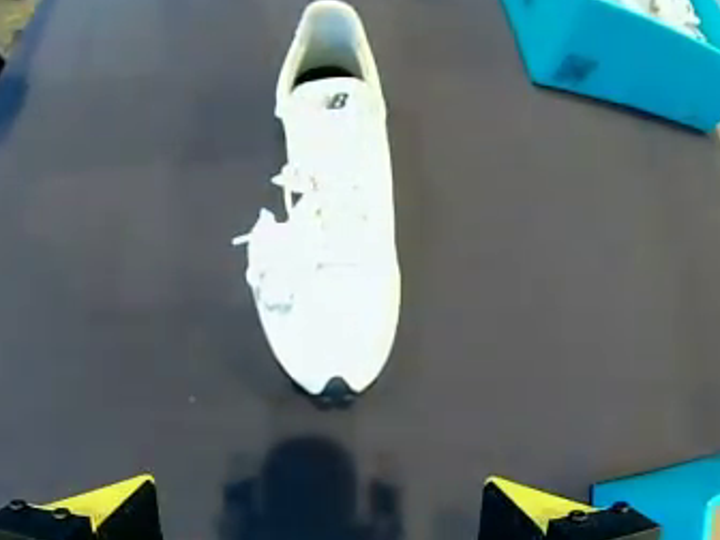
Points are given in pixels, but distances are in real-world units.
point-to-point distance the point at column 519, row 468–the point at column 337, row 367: 0.177 metres
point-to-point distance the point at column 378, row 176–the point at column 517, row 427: 0.220 metres
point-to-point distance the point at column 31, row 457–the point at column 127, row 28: 0.475 metres
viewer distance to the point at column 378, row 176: 0.288 metres
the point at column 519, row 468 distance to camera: 0.320 metres
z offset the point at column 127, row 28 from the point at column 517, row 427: 0.103 metres
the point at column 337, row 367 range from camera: 0.277 metres
